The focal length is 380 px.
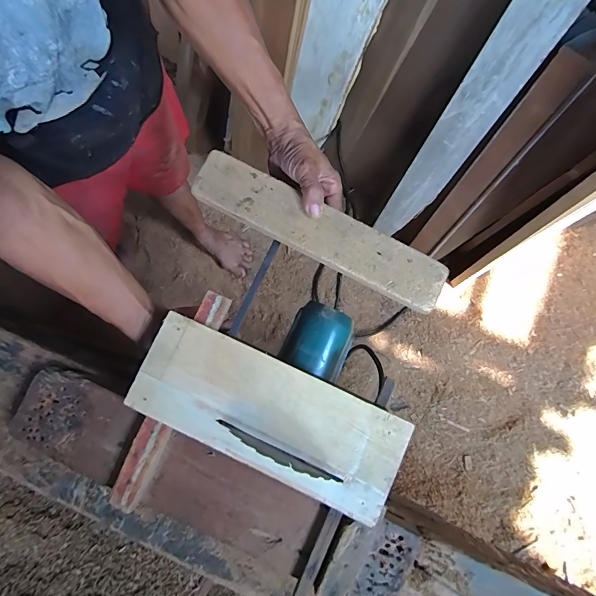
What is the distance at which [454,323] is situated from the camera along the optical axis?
125.7 cm

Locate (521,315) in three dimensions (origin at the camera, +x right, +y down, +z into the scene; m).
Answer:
(0.752, 0.057, 1.269)

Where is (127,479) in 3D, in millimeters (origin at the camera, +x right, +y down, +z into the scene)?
(-210, 223, 471)

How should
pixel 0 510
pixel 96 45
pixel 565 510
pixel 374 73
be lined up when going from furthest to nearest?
pixel 565 510 > pixel 374 73 > pixel 0 510 > pixel 96 45

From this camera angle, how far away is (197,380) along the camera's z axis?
0.481 meters

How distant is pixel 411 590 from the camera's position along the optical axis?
501mm

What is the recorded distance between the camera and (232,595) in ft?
2.644

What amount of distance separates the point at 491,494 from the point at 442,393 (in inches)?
13.50

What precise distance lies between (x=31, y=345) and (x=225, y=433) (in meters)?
0.318

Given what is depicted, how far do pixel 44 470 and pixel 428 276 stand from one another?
576 mm

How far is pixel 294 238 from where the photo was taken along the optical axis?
45.6 cm

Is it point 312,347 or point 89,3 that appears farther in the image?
point 312,347

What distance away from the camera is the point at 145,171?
0.711 meters

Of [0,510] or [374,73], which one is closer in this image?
[0,510]

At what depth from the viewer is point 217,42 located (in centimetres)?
41.3

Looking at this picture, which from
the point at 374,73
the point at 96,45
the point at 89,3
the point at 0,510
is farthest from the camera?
the point at 374,73

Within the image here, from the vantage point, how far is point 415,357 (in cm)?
123.9

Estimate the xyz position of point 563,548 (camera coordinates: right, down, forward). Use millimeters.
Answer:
(833, 785, 1198)

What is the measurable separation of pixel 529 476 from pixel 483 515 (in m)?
0.201

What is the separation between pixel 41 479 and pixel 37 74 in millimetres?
504

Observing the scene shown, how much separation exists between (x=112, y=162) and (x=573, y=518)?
1.617 m

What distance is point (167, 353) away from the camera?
482 millimetres

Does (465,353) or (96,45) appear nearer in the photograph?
(96,45)
